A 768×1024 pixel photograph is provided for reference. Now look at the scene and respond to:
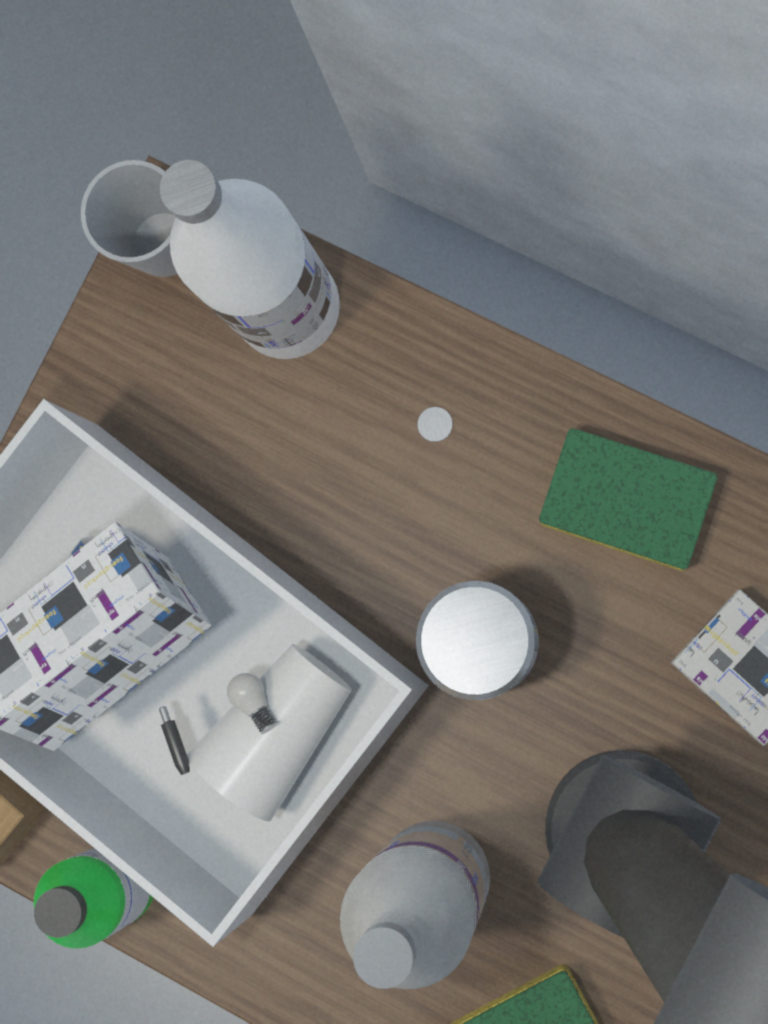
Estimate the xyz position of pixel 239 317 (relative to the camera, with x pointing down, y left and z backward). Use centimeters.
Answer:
(-12.0, 8.9, -102.5)

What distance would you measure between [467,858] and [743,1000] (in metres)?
0.45

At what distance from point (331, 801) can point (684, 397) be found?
880 millimetres

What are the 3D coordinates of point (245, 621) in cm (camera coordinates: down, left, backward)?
(7.6, 9.6, -115.3)

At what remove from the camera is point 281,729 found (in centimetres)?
107.9

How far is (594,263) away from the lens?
1.72m

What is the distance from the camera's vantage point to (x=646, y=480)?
43.54 inches

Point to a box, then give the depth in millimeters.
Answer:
[733, 663], 1088 millimeters

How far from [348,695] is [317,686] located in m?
0.06

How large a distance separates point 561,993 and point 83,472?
0.48m

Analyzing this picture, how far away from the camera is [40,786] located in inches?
41.36

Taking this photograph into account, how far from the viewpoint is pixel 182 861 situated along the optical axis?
1121mm

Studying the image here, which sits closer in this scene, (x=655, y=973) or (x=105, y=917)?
(x=655, y=973)

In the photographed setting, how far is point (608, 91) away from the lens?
1183mm

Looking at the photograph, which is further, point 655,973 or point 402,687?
point 402,687

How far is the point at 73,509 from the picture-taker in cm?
117.4

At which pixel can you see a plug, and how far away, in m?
[174,742], 1.088 m

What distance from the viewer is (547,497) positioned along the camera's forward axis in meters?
1.11

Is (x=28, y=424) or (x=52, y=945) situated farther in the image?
(x=52, y=945)
